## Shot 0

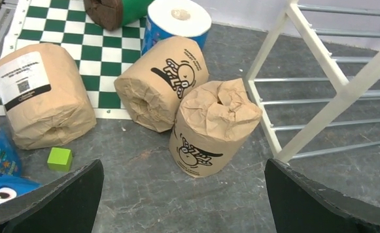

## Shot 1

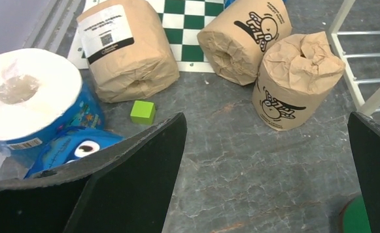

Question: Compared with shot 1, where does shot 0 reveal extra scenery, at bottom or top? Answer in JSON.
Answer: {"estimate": "top"}

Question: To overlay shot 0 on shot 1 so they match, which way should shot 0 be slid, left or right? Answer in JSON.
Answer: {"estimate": "right"}

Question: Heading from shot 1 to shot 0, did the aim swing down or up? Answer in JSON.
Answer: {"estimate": "up"}

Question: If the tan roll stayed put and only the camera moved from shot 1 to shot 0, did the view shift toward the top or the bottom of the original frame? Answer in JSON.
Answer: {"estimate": "the top"}

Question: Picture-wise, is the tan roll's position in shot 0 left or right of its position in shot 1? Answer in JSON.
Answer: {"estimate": "left"}

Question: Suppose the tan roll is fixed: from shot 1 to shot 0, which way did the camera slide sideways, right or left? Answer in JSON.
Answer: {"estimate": "right"}

